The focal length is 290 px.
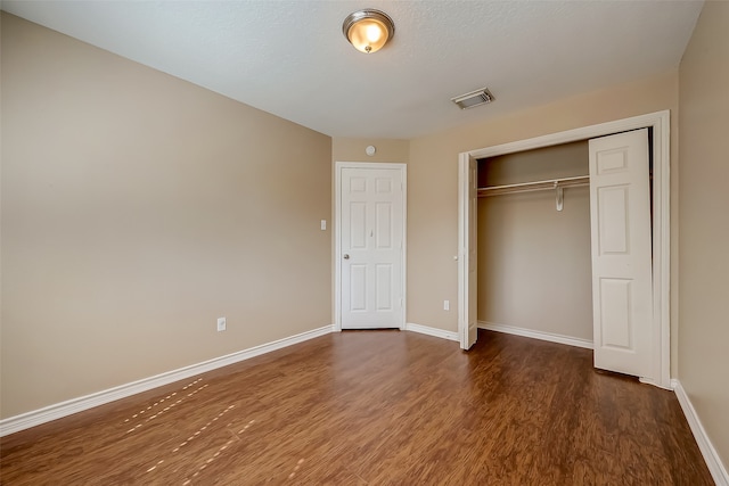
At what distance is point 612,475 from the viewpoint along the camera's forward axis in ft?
4.51

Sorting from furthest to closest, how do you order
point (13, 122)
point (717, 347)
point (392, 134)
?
point (392, 134)
point (13, 122)
point (717, 347)

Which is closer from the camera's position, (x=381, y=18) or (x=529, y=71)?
(x=381, y=18)

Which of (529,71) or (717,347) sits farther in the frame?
(529,71)

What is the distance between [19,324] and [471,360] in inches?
127

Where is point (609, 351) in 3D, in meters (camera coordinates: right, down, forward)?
(2.02, 0.89, 2.39)

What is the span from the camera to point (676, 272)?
6.82ft

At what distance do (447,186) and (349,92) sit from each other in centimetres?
153

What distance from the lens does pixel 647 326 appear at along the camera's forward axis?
224cm

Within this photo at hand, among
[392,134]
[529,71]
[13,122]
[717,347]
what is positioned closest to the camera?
[717,347]

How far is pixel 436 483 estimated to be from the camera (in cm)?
135

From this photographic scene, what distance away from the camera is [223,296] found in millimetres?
2615

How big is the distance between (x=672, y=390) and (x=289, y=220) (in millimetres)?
3470

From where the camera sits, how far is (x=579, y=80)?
2.28m

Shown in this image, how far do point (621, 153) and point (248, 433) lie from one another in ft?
11.0

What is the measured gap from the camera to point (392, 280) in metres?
3.70

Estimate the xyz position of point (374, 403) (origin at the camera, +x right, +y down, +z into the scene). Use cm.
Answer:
(7, 110, 200)

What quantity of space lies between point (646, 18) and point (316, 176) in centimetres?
285

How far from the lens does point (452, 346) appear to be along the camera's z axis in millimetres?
3076

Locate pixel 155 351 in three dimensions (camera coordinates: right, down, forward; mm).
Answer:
(-1587, 821, 2211)

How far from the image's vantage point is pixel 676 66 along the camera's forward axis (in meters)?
2.10

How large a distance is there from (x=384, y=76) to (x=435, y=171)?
146 centimetres

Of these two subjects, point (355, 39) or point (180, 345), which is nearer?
point (355, 39)
